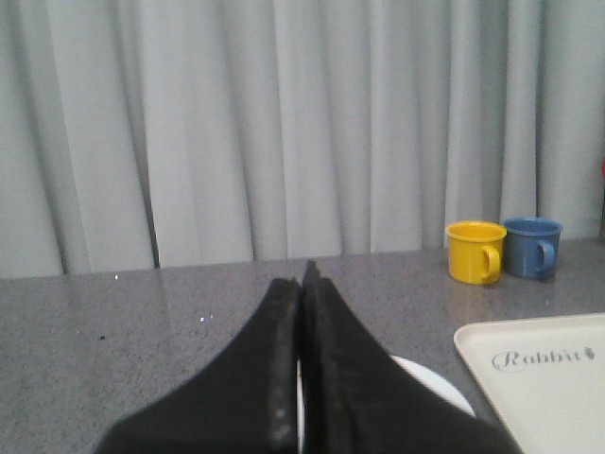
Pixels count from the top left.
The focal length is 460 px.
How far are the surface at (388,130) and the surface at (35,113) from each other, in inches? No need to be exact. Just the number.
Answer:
21
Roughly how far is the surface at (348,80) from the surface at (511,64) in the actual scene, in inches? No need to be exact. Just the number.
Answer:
10
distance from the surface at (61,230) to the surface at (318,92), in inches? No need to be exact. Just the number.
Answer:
18
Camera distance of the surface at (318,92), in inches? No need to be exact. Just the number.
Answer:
27
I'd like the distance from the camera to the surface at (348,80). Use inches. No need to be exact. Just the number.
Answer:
28
